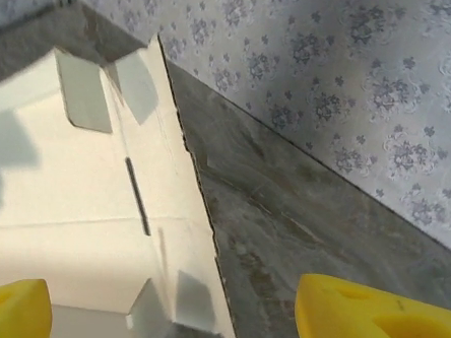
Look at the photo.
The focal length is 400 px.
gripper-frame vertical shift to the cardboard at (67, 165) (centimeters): down: 3.1
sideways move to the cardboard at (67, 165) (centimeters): left: 5.6
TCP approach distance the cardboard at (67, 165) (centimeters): 12.4
